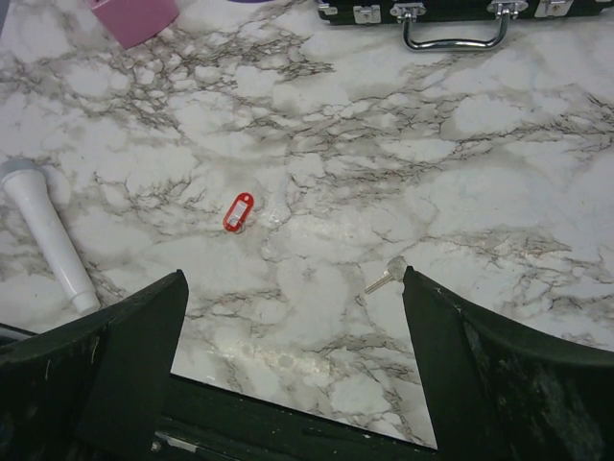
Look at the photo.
Query: The white tube at 43,230 is how far from the point at 541,116?
Result: 0.585 meters
Query: Does the point at 3,343 lie farther from the camera than the point at 541,116? Yes or no?
Result: Yes
Query: Give me the direct distance from the point at 485,192 to the point at 3,343.
Result: 0.619 meters
Query: What is the true 3D distance from the point at 77,317 to the point at 388,289?
Result: 0.389 meters
Query: Distance of the white tube at 43,230 from the lens?
Result: 0.466 meters
Query: Looking at this photo, what's the depth of the point at 485,192?
Result: 0.376 meters
Query: I need to know which of the point at 388,289 and the point at 77,317 is farther from the camera.
Result: The point at 77,317
Query: Tell me how far into the scene the point at 450,109 sits, measured from the camera.
Result: 0.398 meters
